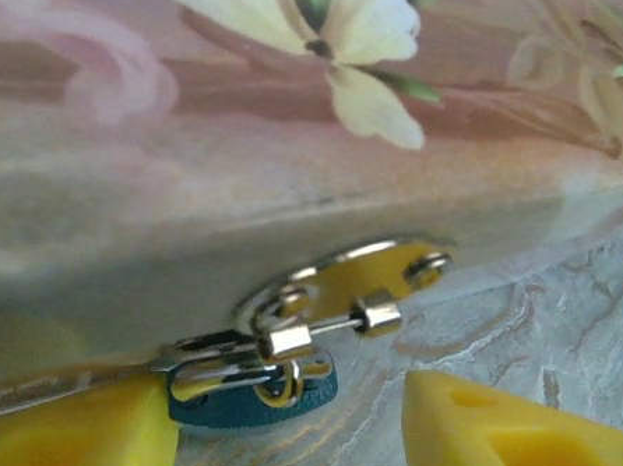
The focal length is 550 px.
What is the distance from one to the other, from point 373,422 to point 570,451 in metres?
0.06

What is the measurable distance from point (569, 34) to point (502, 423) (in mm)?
50

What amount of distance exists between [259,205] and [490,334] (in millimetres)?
133

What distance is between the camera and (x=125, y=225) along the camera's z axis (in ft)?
0.11

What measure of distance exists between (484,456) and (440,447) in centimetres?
1.0

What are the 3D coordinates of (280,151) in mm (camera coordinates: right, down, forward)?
(-2, -6, 40)

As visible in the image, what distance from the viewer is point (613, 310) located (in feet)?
0.60

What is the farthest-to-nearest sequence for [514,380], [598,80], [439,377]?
[514,380]
[439,377]
[598,80]

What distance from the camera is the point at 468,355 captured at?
149 millimetres

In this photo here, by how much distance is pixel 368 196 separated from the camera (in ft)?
0.14

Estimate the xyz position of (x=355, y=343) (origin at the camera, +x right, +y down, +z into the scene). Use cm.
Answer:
(1.0, 2.7, 13.5)

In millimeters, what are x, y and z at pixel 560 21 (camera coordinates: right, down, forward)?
(31, -26, 67)

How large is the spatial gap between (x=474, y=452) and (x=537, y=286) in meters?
0.12

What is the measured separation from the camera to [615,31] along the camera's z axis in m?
0.07

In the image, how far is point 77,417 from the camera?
7.3cm

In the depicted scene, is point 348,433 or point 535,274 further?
point 535,274

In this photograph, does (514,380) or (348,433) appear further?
(514,380)

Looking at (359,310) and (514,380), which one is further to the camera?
(514,380)

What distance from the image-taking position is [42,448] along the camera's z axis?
7.2cm

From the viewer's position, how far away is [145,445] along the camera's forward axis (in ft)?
0.25

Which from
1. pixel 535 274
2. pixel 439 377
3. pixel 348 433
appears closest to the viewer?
pixel 439 377

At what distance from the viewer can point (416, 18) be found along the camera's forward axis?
0.179ft
